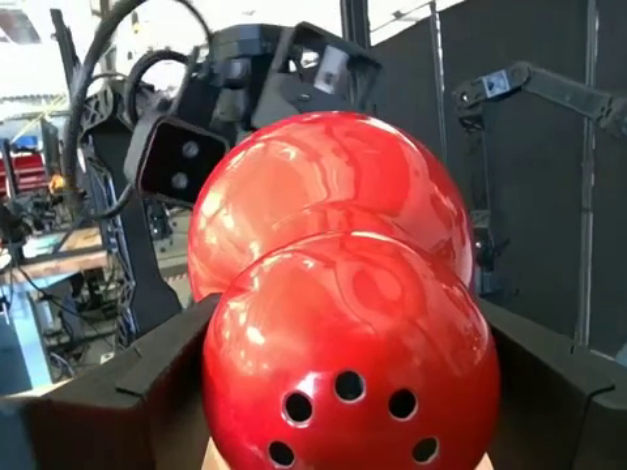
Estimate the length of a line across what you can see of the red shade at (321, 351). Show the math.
Real size ~ 5.1 cm
Opposite edges: (204, 351), (493, 351)
Size in pixels = 493 - 204 = 289 px
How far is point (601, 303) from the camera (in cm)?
185.4
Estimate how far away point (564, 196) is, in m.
1.896
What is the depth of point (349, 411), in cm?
6.4
